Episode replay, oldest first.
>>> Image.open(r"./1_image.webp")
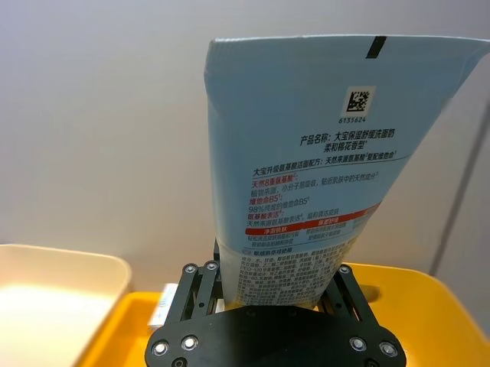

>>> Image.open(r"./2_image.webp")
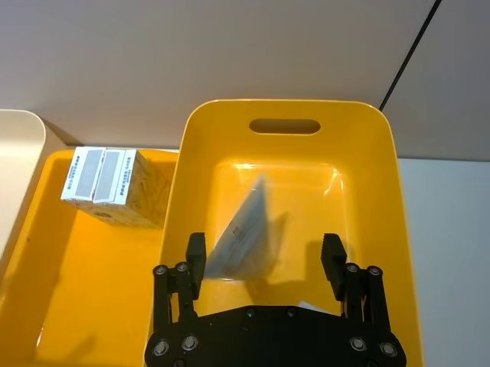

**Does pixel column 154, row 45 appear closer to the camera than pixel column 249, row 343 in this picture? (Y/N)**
N

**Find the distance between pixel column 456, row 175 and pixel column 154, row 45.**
392 mm

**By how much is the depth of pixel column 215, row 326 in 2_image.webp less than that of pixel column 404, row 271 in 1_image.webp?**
254 mm

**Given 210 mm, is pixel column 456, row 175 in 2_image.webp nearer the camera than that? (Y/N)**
N

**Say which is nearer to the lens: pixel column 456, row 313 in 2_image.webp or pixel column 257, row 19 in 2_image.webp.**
pixel column 257, row 19 in 2_image.webp

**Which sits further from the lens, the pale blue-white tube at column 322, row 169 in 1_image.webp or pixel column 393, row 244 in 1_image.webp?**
pixel column 393, row 244 in 1_image.webp

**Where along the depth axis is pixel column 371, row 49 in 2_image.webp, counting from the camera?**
247 mm

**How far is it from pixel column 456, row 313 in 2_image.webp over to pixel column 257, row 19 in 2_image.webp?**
366 mm

